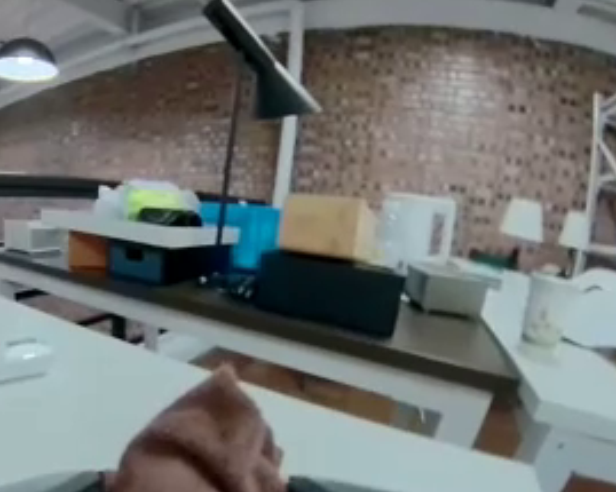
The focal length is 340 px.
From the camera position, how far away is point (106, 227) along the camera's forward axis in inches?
21.27

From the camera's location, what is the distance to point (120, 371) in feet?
0.733

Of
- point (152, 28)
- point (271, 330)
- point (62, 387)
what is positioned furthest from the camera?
point (152, 28)

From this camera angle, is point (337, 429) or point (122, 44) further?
point (122, 44)

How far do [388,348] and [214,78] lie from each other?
311.7 cm

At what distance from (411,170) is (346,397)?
1613 mm

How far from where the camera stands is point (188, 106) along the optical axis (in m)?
3.018

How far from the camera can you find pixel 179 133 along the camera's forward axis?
3.064 m

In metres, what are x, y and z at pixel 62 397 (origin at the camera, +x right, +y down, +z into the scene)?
(-0.157, 0.098, 0.172)

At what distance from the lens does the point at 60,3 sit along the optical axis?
90.17 inches

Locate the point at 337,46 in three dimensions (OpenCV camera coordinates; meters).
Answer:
(0.291, -1.524, 2.643)

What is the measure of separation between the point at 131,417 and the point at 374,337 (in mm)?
334

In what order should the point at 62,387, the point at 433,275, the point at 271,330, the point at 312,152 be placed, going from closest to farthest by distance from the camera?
the point at 62,387 → the point at 271,330 → the point at 433,275 → the point at 312,152

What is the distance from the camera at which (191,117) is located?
3015mm

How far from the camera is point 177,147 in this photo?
10.080 ft

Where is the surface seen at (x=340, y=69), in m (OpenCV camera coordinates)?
(0.290, -1.334, 2.652)

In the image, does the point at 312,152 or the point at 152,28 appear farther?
the point at 152,28

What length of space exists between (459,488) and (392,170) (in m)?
2.561

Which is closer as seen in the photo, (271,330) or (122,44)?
(271,330)

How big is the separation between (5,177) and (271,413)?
3.619 ft

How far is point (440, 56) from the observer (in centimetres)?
245.6

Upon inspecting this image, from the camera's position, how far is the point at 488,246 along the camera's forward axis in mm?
2435

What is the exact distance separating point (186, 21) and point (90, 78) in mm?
1505
